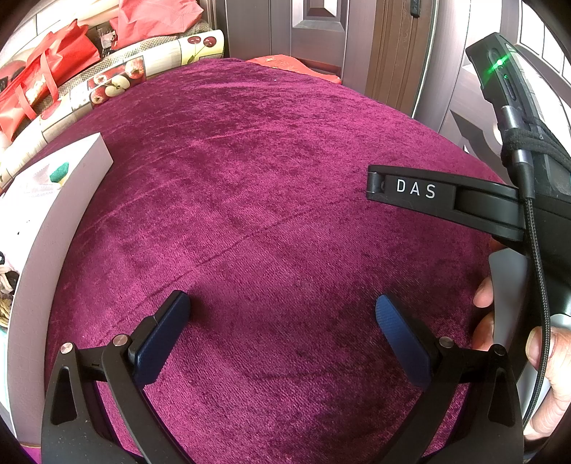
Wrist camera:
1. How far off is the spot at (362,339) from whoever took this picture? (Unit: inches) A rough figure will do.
approx. 4 in
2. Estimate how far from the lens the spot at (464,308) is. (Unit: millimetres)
approx. 101 mm
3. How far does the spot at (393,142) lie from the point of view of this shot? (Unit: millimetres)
approx. 194 mm
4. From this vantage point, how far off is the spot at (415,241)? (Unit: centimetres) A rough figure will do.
approx. 13 cm
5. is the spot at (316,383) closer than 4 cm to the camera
no
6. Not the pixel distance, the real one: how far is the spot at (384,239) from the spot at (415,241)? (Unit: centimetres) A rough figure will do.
approx. 2 cm
